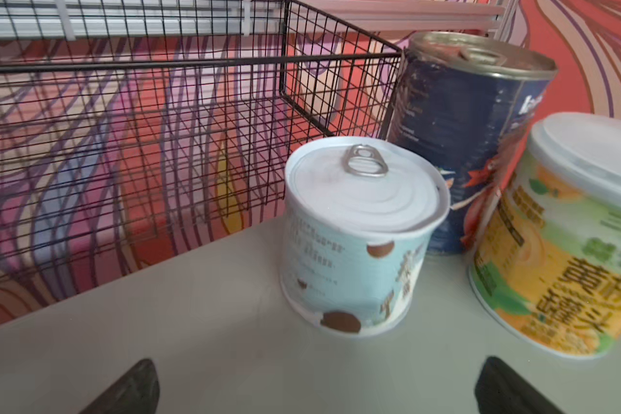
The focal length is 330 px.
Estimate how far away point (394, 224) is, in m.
0.130
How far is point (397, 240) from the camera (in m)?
0.123
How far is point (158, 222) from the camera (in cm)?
38.4
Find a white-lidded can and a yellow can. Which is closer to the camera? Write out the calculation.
White-lidded can: at (367, 196), depth ~ 14.1 cm
Yellow can: at (619, 203), depth ~ 11.9 cm
Comparison: 11.9 < 14.1
Answer: yellow can
